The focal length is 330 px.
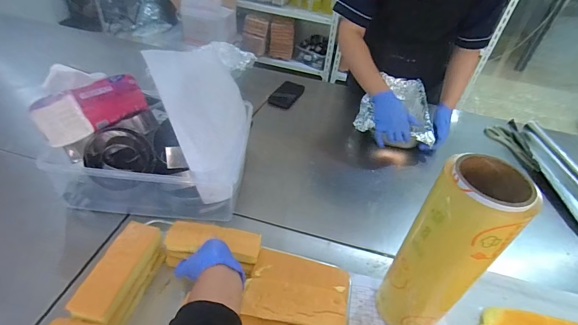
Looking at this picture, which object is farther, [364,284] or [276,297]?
[364,284]

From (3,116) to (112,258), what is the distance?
2.731ft

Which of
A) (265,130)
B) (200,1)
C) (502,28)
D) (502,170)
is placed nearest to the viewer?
(502,170)

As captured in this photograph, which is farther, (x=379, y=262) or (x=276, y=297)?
(x=379, y=262)

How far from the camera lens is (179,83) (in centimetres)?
61.3

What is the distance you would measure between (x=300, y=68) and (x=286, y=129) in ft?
5.006

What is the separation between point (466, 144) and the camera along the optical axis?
3.299 feet

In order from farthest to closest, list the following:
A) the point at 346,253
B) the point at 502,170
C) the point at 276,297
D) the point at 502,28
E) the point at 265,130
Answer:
1. the point at 502,28
2. the point at 265,130
3. the point at 346,253
4. the point at 276,297
5. the point at 502,170

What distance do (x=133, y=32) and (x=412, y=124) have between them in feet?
6.801

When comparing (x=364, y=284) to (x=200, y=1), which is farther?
(x=200, y=1)

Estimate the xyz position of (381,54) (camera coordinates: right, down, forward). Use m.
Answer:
(0.289, -0.340, 1.038)

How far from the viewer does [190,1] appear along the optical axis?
1.978 m

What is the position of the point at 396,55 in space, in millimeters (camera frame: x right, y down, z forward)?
(330, -330, 1018)

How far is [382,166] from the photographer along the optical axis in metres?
0.856

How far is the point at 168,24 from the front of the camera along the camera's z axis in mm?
2436

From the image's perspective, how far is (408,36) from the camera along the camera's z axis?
0.980 metres

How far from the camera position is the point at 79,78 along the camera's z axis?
640mm

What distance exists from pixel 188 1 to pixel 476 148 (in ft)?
5.899

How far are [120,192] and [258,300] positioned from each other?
35.1cm

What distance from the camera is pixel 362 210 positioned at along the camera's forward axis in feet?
2.376

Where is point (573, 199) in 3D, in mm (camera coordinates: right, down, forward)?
(669, 87, 779)

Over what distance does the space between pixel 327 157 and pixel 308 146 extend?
6.4 centimetres

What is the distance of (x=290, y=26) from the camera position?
2134 mm
